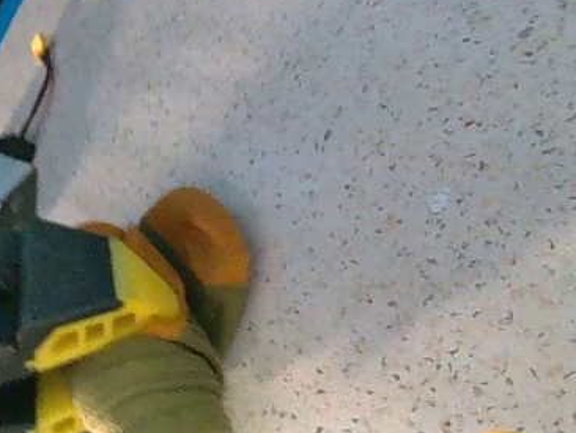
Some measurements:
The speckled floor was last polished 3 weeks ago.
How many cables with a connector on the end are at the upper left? There is one cable with a connector on its end.
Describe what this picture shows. A speckled pale floor is seen from above, with an orange and green shoe, olive fabric, yellow and black equipment and a thin dark cable on the left side.
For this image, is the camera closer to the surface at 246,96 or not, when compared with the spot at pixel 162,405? no
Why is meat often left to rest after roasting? Resting helps the meat keep its juices when it is cut.
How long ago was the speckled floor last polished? 3 weeks ago.
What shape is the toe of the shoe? The toe of the shoe is rounded.
